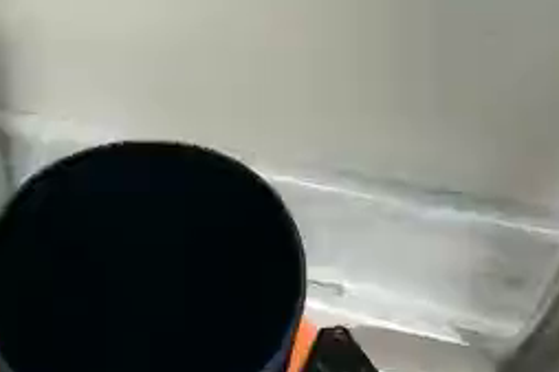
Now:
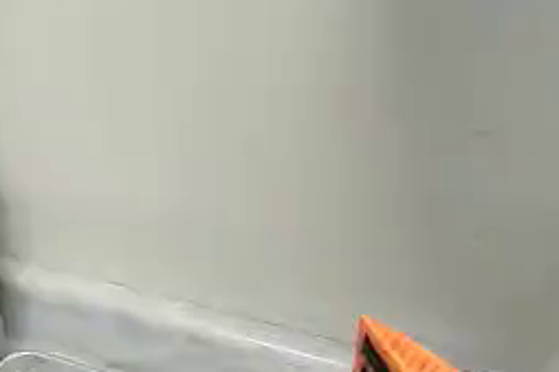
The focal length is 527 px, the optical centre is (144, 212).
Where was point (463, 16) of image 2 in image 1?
out of view
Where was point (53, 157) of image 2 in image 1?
out of view
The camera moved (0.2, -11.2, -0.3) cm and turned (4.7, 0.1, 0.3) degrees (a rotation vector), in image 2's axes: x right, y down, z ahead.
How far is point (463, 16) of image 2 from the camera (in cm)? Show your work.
Same point in image 1: out of view, so can't triangulate
Depth by eye ≈ 31.5 cm
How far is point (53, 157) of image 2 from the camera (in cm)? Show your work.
Same point in image 1: out of view, so can't triangulate
Depth by eye ≈ 49.2 cm
